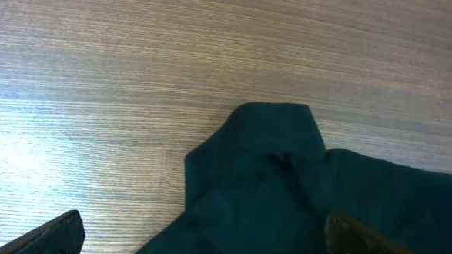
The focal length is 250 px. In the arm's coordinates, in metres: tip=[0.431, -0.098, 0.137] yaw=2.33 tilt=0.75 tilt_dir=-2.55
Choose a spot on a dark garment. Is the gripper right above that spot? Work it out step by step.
Dark garment: at (268, 183)
Spot straight below the gripper: (179, 213)
Gap right in the image ≈ 0.084 m
Gap up in the image ≈ 0.029 m
Image right, in the arm's axes = (cos(yaw), sin(yaw)) = (cos(2.33), sin(2.33)) = (-0.688, 0.725)
Image up, in the arm's axes = (-sin(yaw), cos(yaw)) = (-0.725, -0.688)
Move = gap right · image right + gap up · image up = 0.084 · (-0.688, 0.725) + 0.029 · (-0.725, -0.688) = (-0.079, 0.041) m
Target = tip + move = (0.431, -0.098) + (-0.079, 0.041) = (0.352, -0.057) m
Length of the move = √((-0.079)² + 0.041²) = 0.089 m
Lined up (within 0.02 m)? 0.089 ≥ 0.02, so no
